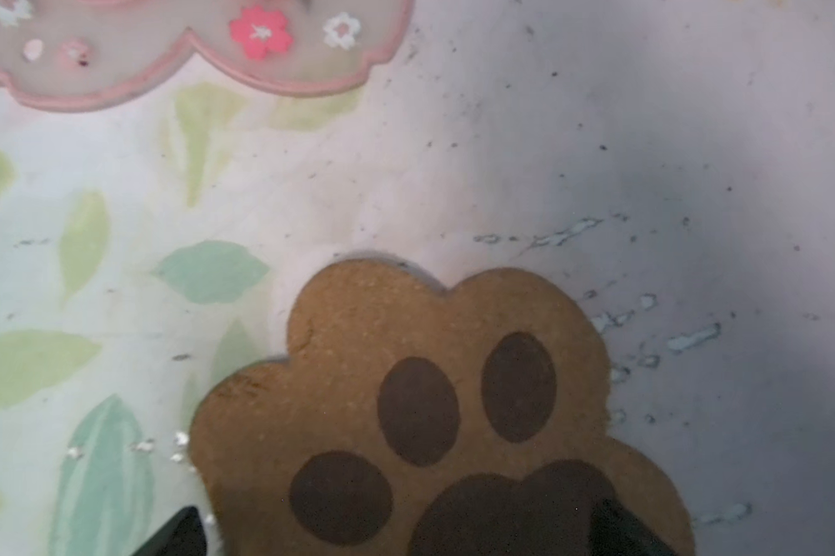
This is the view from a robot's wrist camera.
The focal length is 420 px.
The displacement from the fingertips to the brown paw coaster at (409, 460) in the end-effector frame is 0.6 centimeters right, 0.2 centimeters up and 1.5 centimeters forward.
